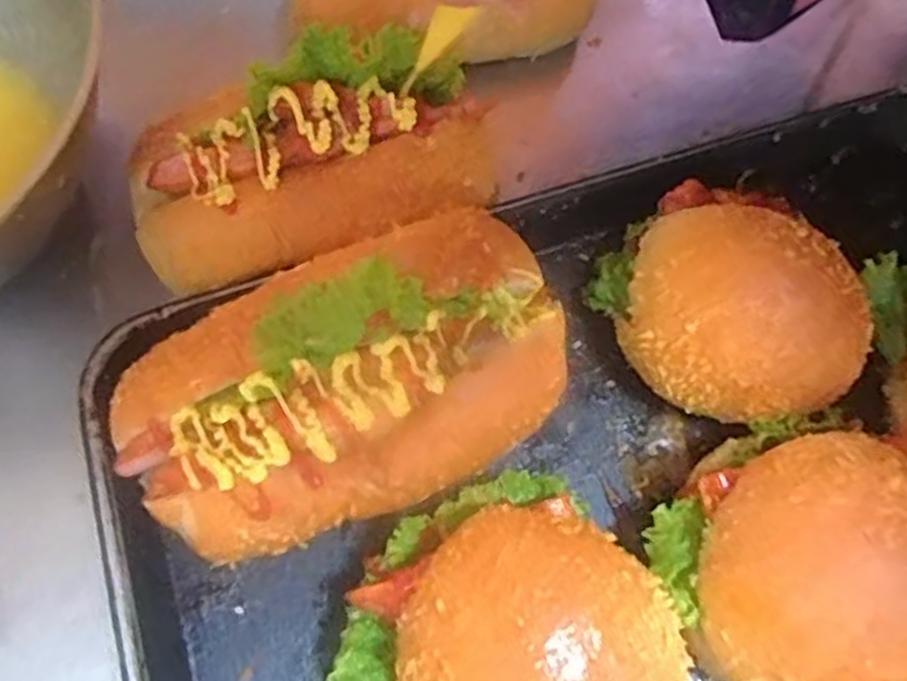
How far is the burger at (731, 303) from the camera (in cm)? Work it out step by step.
Edge pixels: (659, 202), (848, 392)
True size ~ 10.2 cm
Apparent size = sqrt((848 - 659)**2 + (392 - 202)**2) = 268 px
Focal length ~ 740 px
Depth = focal length * true size / apparent size = 740 * 10.2 / 268 = 28.2 cm
